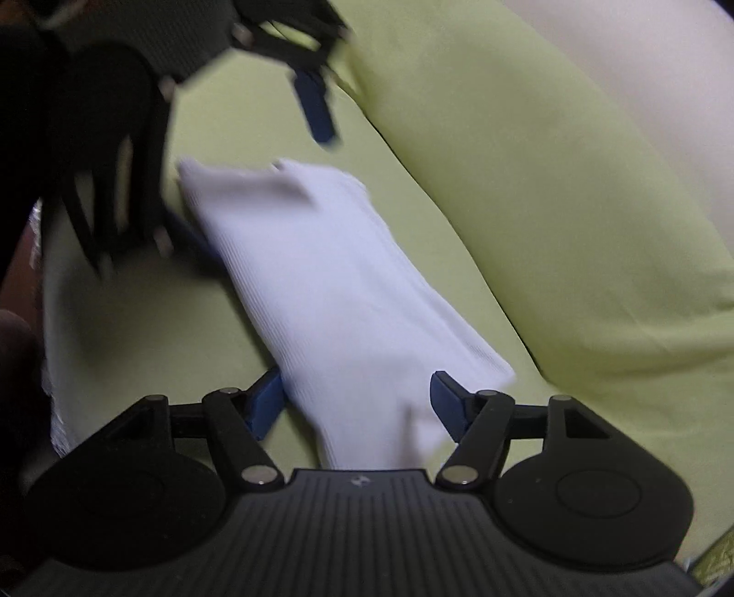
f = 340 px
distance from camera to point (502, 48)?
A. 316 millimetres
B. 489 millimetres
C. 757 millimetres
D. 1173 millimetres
B.
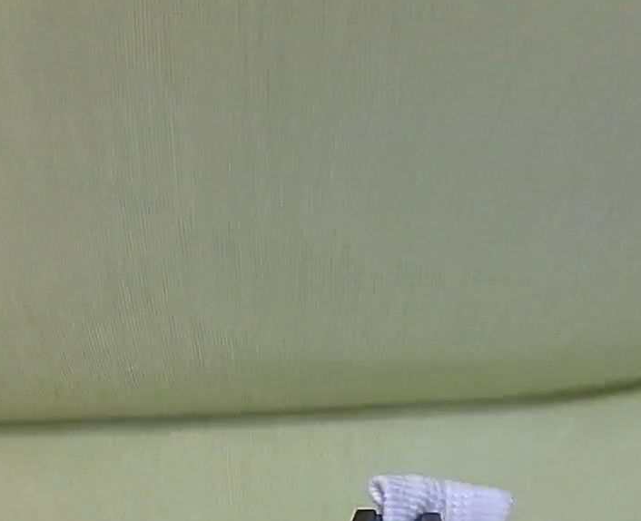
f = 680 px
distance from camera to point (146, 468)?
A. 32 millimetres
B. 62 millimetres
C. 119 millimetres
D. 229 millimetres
D.
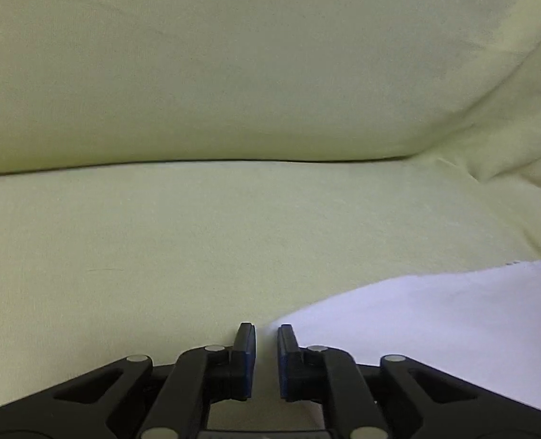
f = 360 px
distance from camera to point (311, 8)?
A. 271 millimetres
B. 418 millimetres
A.
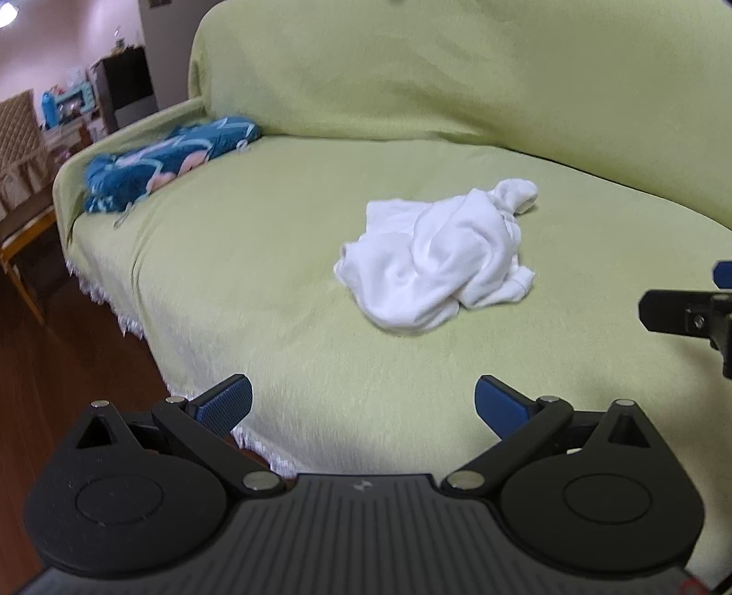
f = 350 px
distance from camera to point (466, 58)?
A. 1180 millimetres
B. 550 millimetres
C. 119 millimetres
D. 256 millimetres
B.
